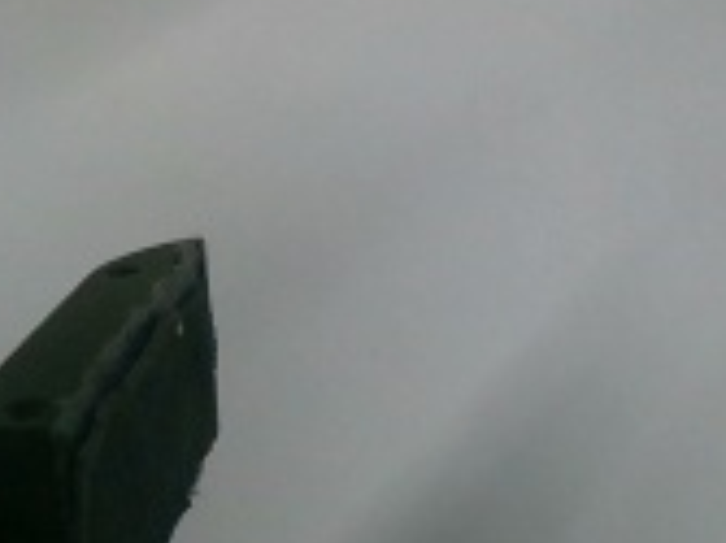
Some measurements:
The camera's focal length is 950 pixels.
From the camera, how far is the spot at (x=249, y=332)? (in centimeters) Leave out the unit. 17.3
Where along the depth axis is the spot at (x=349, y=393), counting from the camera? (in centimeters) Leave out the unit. 16.9
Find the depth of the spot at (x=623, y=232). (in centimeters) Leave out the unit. 19.3
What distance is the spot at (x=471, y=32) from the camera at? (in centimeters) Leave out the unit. 21.8
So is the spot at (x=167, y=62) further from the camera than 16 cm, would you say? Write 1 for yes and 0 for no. 1
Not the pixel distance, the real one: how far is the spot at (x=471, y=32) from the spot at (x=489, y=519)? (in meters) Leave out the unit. 0.114
